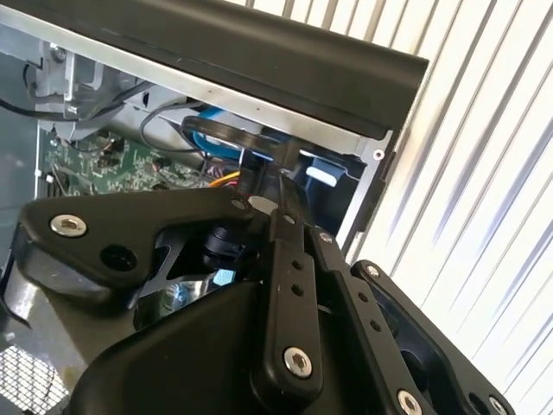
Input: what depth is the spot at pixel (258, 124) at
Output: About 185 mm
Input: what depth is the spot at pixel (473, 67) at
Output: About 281 mm
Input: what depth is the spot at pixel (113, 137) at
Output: About 397 mm
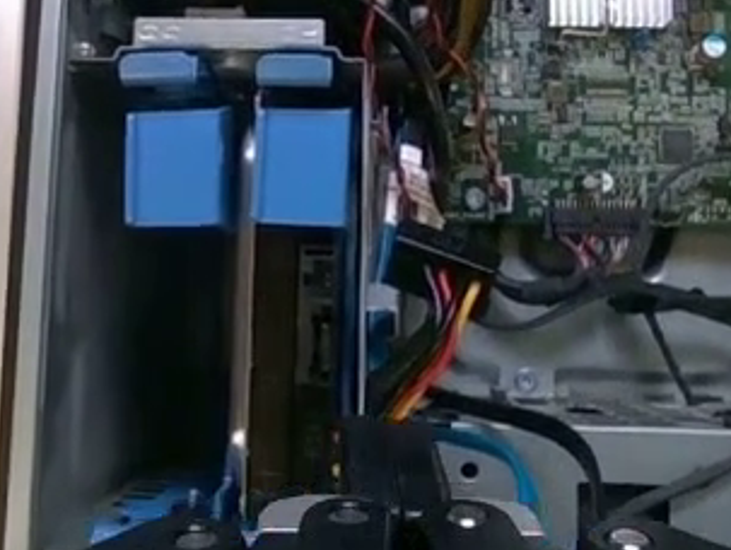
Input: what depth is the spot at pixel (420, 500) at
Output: About 134 mm
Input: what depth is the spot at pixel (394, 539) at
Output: About 118 mm
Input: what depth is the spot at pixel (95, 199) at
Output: About 233 mm
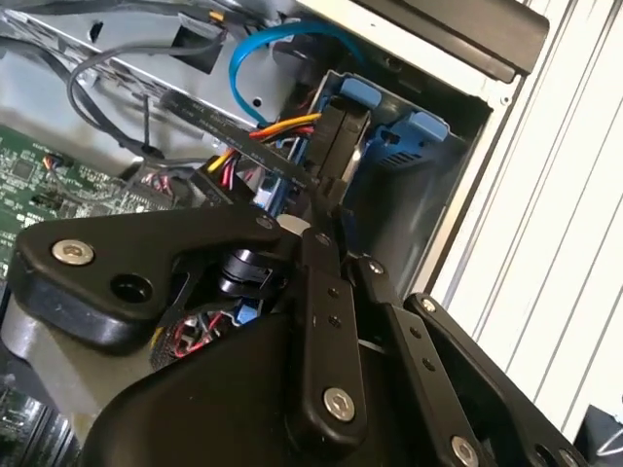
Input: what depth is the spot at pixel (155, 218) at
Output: About 89 mm
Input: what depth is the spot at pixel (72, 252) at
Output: About 69 mm
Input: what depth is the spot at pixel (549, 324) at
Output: About 365 mm
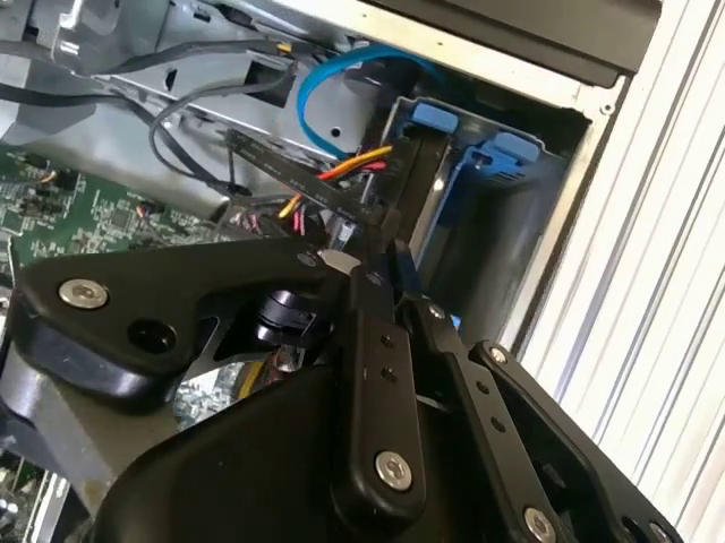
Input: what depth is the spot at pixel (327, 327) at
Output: About 112 mm
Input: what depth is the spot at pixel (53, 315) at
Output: About 64 mm
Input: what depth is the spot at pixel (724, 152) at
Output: About 325 mm
